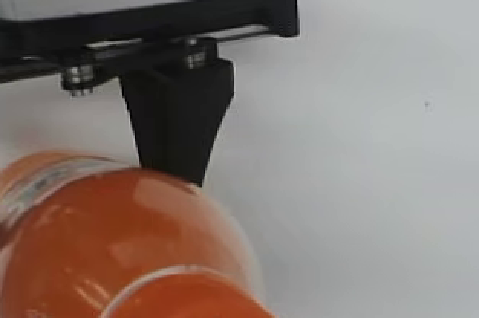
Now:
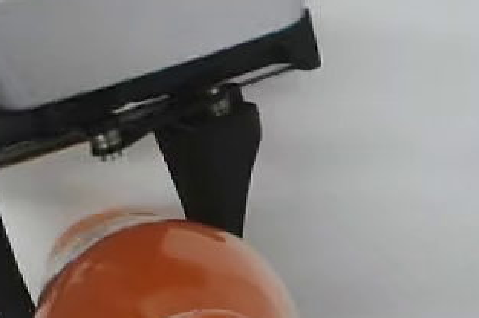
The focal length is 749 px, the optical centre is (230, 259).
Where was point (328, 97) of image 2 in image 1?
[290, 70]
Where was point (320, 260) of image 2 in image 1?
[262, 231]
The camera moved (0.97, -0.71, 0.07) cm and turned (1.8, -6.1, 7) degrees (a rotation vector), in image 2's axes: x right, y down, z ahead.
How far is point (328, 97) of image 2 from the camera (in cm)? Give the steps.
Same point in image 1: (290, 70)
Lens distortion: small
Corrected for the turn = (290, 70) rotated by (-1.8, 6.1, -7) degrees = (348, 82)
Disparity in x = 348 - 328 = 20 px
Pixels from centre = 348 - 230 = 118 px
Depth = (focal length * move right - pixels from centre * move ahead) / disparity = (749 * 0.97 - 118 * 0.07) / 20 = (726.53 - 8.26) / 20 = 718.27 / 20 = 35.9 cm
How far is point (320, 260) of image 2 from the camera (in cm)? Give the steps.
Same point in image 1: (262, 231)
Lens distortion: small
Corrected for the turn = (262, 231) rotated by (-1.8, 6.1, -7) degrees = (340, 246)
Disparity in x = 340 - 320 = 20 px
Pixels from centre = 340 - 230 = 110 px
Depth = (focal length * move right - pixels from centre * move ahead) / disparity = (749 * 0.97 - 110 * 0.07) / 20 = (726.53 - 7.7) / 20 = 718.83 / 20 = 35.9 cm
